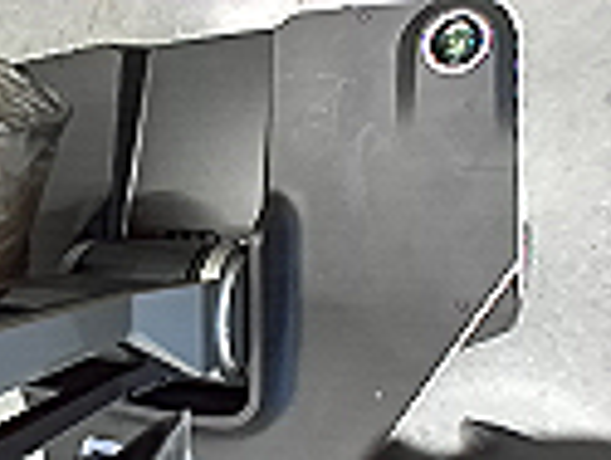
I'd like to know how much farther the spot at pixel [574, 70] is than the spot at pixel [281, 315] from where the camera is. 8.0 inches
What's the camera depth reading for the spot at pixel [163, 203]? 19.9 inches
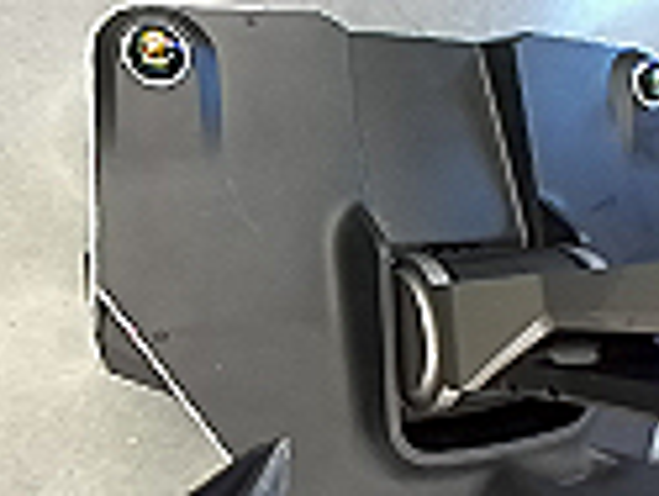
What's the camera depth reading for the spot at pixel [192, 266]? 15.5 inches
